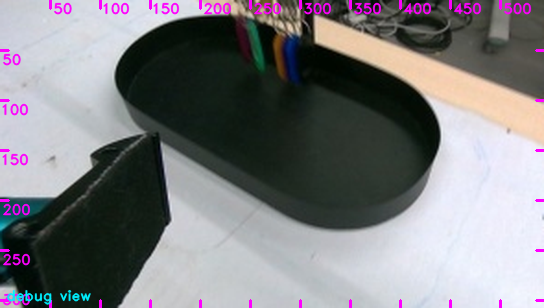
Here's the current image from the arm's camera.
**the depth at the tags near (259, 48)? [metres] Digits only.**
0.383

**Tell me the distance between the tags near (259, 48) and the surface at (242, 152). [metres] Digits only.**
0.112

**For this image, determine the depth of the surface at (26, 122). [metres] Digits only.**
0.377

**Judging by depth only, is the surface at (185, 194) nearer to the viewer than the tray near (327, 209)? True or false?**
False.

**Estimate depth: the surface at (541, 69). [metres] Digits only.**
1.348

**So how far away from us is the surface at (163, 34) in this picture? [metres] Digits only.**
0.415

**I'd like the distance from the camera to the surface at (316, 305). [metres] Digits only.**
0.251

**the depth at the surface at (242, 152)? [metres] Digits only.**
0.334

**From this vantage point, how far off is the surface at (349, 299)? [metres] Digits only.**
0.251

